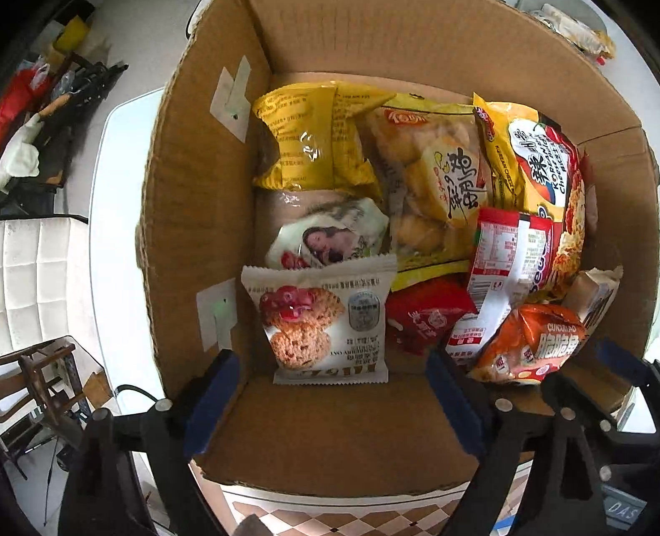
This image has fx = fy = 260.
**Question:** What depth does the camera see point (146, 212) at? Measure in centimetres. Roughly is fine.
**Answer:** 7 centimetres.

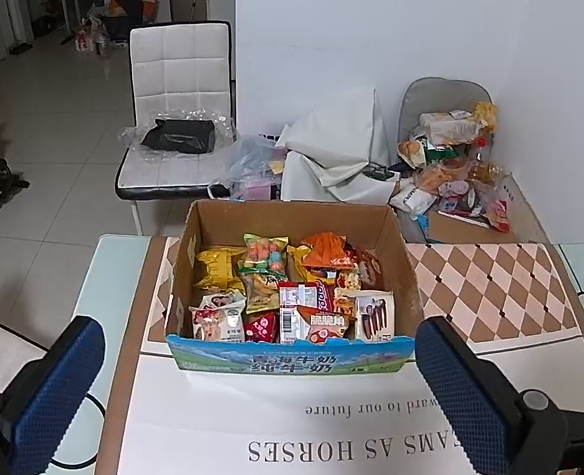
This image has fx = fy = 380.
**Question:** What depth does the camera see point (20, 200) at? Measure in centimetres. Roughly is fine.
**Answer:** 167 centimetres.

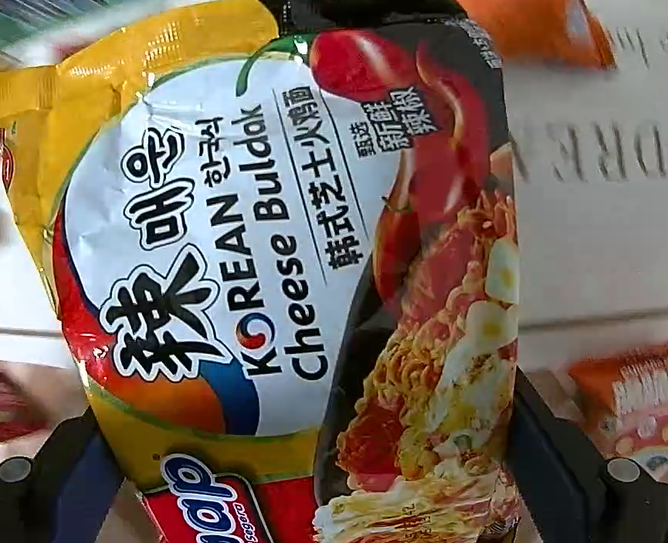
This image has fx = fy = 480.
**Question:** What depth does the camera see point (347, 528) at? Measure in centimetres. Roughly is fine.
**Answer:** 9 centimetres.

